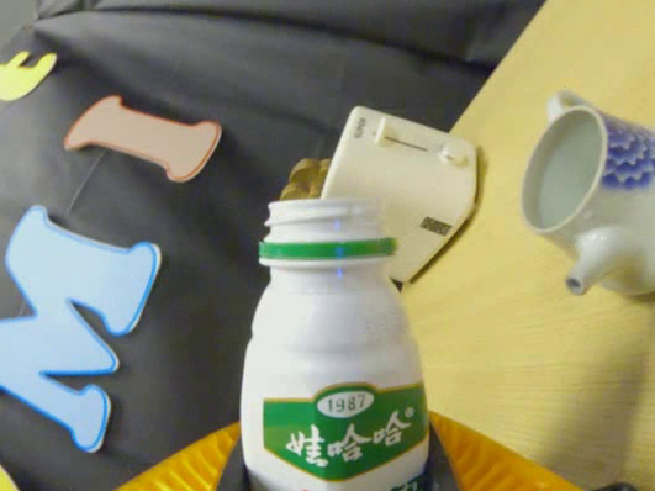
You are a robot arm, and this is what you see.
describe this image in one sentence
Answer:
A white plastic bottle with a green label sits between orange gripper fingers, with a cream toaster, a blue and white pot on a light wood surface, and colourful letters on dark fabric behind it.
What's the depth to the spot at x=635, y=320 (mm)? Tell me briefly.
Answer:
Maybe 155 mm.
Is the spot at x=205, y=36 nearer than 940 mm to the camera or not?
Answer:
Yes
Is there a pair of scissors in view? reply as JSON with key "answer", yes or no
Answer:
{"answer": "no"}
The spot at x=592, y=400: more than 300 mm from the lens or not?
Answer:
No
Which lies at the greater depth: the teapot at x=621, y=202 or the bottle at x=337, y=406? Tell me briefly.
Answer:
The teapot, it's more distant.
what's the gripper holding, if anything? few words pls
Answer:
white bottle with green label
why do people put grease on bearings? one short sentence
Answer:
It reduces friction and wear between the moving parts.
